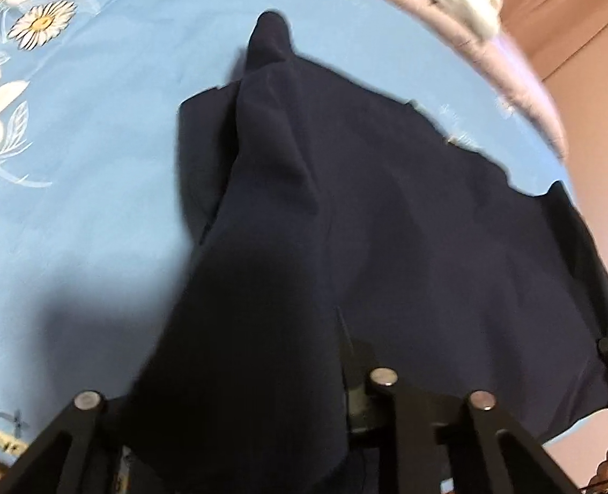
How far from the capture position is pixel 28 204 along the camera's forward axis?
12.6cm

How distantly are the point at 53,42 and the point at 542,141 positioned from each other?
105.2 centimetres

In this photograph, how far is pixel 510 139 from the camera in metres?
0.538

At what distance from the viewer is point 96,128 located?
16.1 centimetres

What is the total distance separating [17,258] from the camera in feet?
0.381

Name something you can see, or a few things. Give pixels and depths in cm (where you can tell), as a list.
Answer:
- large navy garment (370, 213)
- blue flowered bedsheet (81, 106): 16.0 cm

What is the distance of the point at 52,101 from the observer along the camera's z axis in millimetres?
150

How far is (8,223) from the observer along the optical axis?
11.7 centimetres

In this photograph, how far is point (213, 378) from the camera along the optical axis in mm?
74

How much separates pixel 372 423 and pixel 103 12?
1.106 ft

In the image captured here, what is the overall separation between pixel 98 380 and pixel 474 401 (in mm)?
147

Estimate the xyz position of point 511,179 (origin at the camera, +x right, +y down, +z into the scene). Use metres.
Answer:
(0.336, -0.104, 0.448)

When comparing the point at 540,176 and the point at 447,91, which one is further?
the point at 540,176

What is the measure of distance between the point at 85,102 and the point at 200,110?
0.263ft

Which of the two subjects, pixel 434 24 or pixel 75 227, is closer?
pixel 75 227

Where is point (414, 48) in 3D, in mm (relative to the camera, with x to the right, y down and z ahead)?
(194, -336, 467)

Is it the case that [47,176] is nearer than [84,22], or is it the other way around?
[47,176]

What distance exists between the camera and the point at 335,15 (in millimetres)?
377
